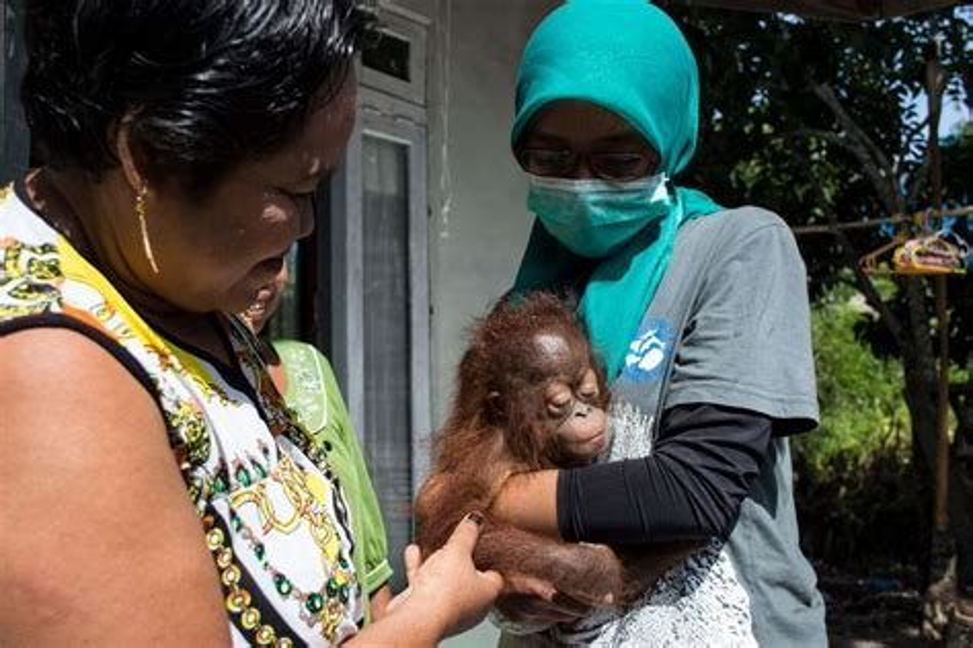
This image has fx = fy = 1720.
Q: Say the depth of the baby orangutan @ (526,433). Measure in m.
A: ~1.819 m
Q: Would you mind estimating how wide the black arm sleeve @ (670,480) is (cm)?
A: ~12.2 cm
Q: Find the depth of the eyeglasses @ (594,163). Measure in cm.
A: ~181.0 cm
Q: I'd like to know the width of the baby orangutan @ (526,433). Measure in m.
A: ~0.180 m
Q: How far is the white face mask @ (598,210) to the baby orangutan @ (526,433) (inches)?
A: ~9.8 in
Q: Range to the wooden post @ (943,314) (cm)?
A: ~468.6 cm
